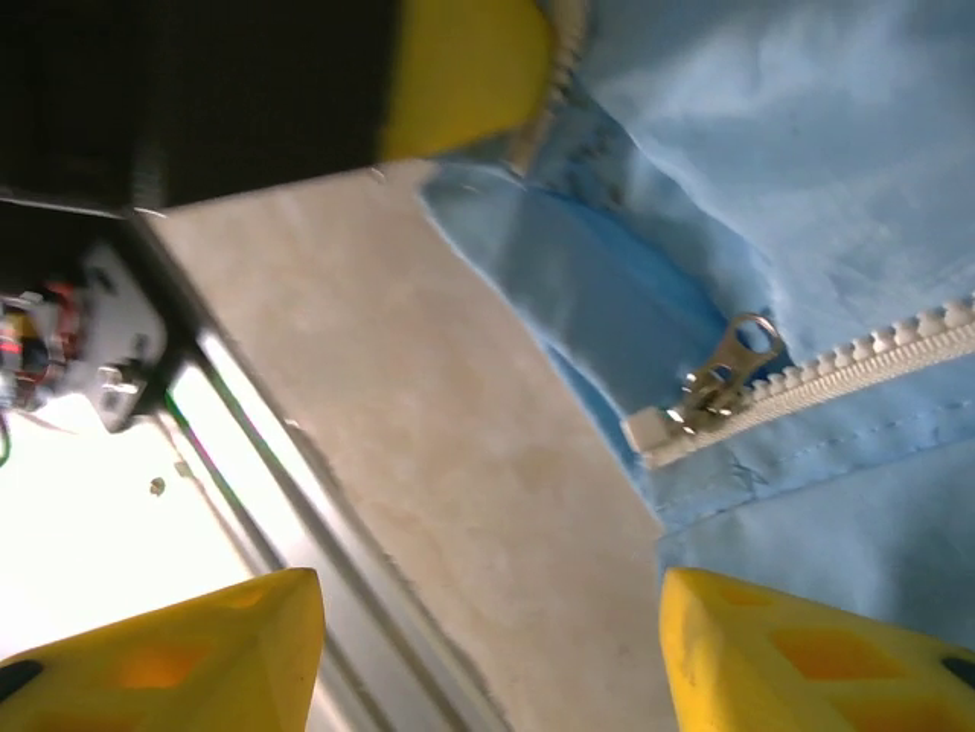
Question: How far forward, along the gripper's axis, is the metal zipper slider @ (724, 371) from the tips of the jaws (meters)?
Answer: 0.044 meters

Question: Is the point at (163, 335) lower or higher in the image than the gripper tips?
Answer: higher

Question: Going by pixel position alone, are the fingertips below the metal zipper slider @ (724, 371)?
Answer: yes

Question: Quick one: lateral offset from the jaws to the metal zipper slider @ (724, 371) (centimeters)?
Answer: right: 4.9 centimeters

